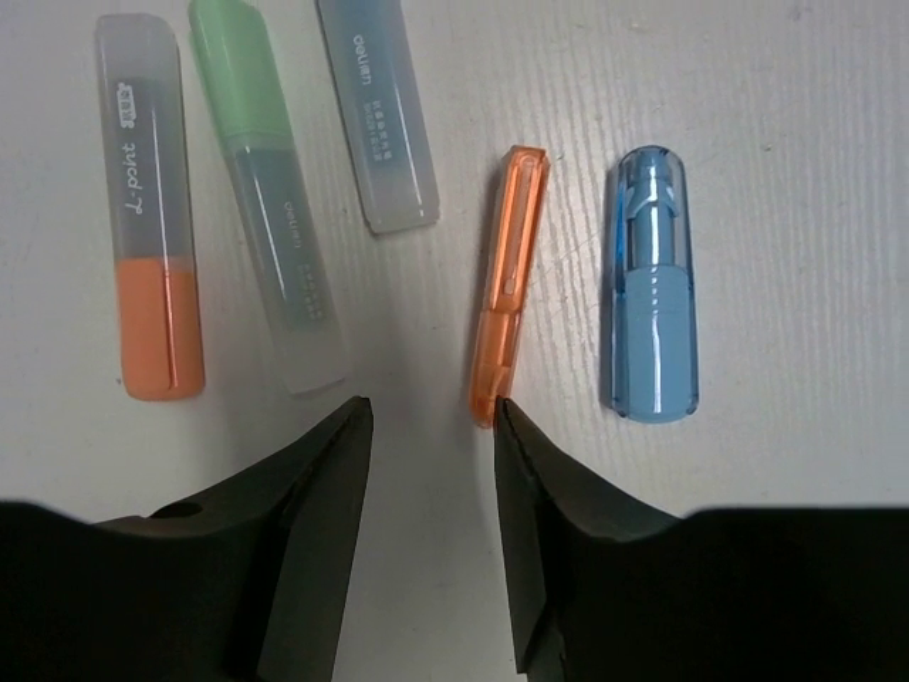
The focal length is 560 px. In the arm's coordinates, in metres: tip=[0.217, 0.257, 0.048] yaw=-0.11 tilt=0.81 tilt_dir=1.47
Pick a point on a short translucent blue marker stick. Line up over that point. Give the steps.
Short translucent blue marker stick: at (655, 337)
Where the gripper would land: (436, 390)
Gap right in the picture ≈ 0.067 m
Gap up in the picture ≈ 0.020 m
Picture right, in the arm's axes = (cos(yaw), sin(yaw)) = (cos(-0.11), sin(-0.11)) = (0.994, -0.110)
Picture up, in the arm's axes = (-sin(yaw), cos(yaw)) = (0.110, 0.994)
Move = gap right × picture right + gap up × picture up = 0.067 × (0.994, -0.110) + 0.020 × (0.110, 0.994) = (0.069, 0.013) m
Target = tip + move = (0.217, 0.257) + (0.069, 0.013) = (0.286, 0.270) m
Distance to move = √(0.069² + 0.013²) = 0.070 m
Already lined up (within 0.02 m)? 0.070 ≥ 0.02, so no
